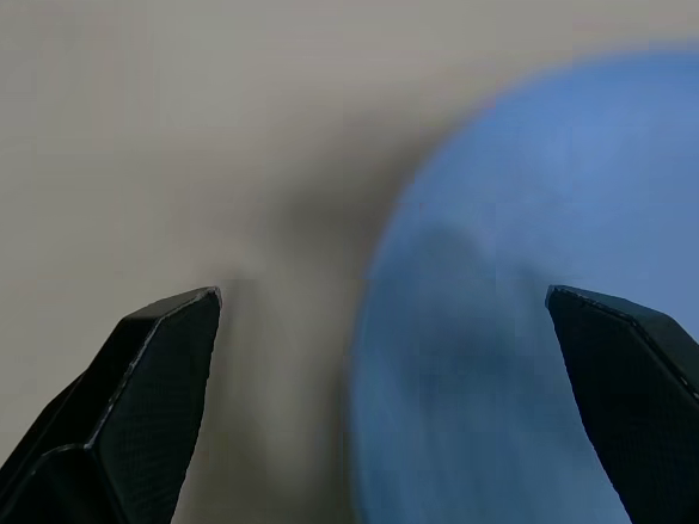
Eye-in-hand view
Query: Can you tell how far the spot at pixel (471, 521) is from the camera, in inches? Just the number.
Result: 3.6
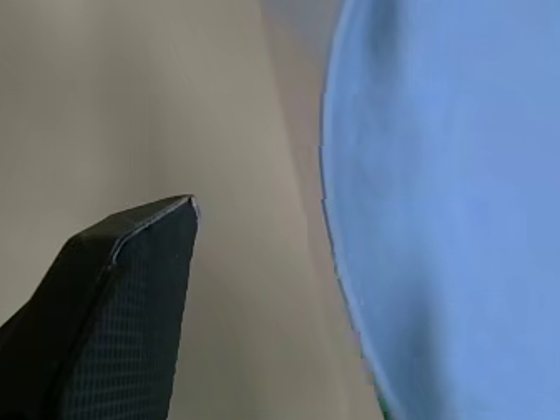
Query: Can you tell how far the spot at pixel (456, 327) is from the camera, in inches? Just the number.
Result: 5.4
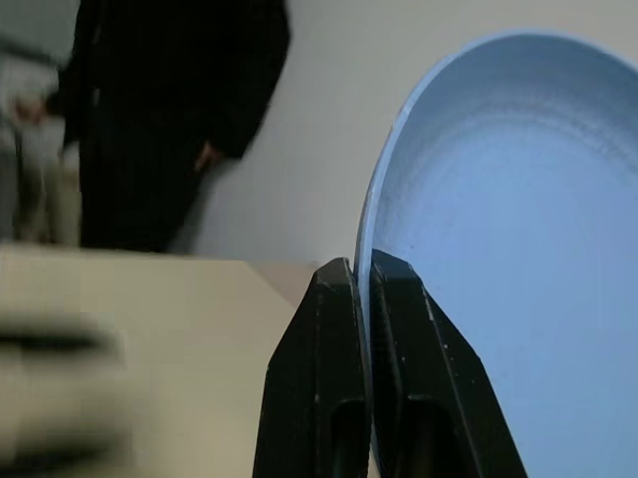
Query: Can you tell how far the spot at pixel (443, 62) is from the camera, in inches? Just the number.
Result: 4.4
